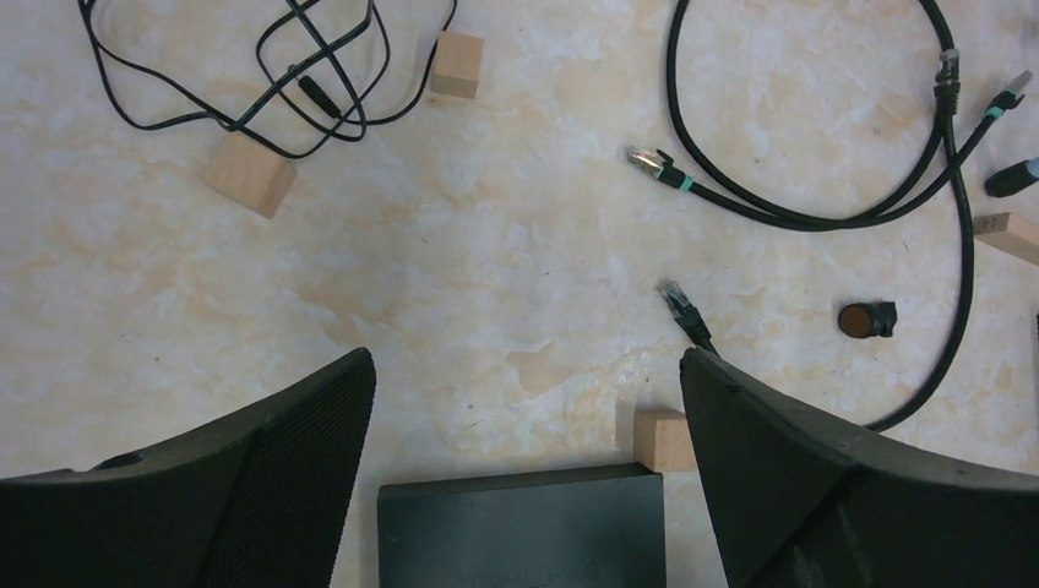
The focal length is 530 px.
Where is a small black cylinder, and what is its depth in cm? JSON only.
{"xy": [869, 320], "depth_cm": 33.9}
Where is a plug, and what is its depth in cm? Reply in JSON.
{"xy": [675, 300], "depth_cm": 32.9}
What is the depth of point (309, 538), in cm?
10.5
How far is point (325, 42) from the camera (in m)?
0.297
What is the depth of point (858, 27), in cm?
37.5
